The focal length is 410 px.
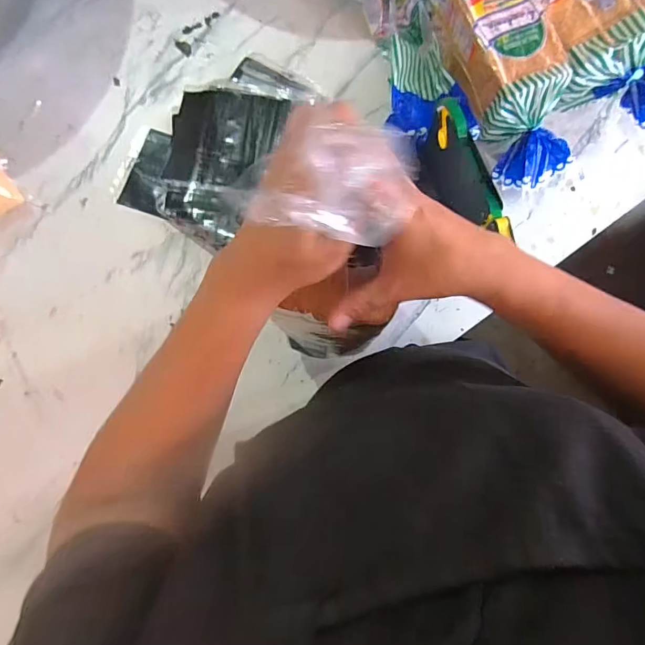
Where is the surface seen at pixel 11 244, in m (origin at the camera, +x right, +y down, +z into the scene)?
(-0.425, -0.109, 0.625)

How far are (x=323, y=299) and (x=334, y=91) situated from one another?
478mm

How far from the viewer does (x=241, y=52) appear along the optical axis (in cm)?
67.1

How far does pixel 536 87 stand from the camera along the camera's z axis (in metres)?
0.52

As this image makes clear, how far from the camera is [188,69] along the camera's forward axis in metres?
0.67

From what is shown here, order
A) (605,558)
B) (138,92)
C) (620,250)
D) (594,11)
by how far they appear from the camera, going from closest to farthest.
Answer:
(605,558), (594,11), (138,92), (620,250)

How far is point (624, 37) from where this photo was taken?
50.3 centimetres

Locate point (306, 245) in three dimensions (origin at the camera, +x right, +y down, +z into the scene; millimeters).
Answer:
(-7, -43, 227)

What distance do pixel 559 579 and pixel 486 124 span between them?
59.8 cm

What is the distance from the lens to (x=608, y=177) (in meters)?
0.59

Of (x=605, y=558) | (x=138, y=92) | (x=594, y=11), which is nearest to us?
(x=605, y=558)

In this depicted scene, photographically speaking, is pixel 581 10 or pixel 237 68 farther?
pixel 237 68

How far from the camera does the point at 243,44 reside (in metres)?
0.67

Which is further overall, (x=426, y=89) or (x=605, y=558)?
(x=426, y=89)

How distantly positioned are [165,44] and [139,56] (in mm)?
45

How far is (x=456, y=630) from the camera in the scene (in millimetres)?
150

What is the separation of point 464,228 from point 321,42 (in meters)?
0.55

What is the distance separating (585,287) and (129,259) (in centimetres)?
58.3

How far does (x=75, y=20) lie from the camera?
718 mm

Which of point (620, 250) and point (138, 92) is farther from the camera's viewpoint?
point (620, 250)

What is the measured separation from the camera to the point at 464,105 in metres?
0.58

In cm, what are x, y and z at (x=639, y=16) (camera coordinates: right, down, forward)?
(43.1, -41.4, 50.6)

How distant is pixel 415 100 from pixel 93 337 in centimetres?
56.8
